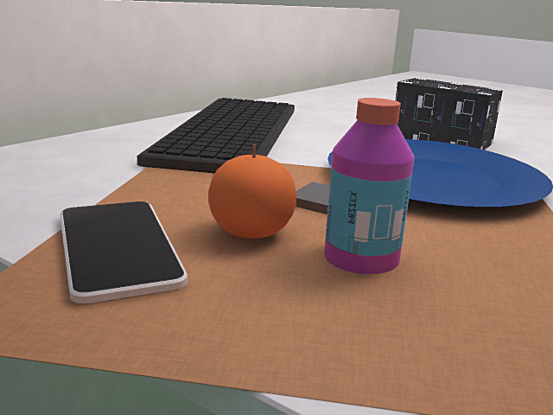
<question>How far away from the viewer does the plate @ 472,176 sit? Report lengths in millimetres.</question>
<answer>approx. 624 millimeters</answer>
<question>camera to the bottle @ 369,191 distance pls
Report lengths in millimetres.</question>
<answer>approx. 378 millimeters</answer>
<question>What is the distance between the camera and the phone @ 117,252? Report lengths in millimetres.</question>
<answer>approx. 399 millimeters</answer>
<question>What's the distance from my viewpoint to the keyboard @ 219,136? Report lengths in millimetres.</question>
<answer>approx. 686 millimeters</answer>
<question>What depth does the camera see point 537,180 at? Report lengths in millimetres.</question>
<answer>approx. 592 millimeters</answer>
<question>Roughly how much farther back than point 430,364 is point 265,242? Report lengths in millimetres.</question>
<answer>approx. 140 millimeters</answer>
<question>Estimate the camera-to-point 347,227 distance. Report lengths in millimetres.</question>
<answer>approx. 393 millimeters</answer>
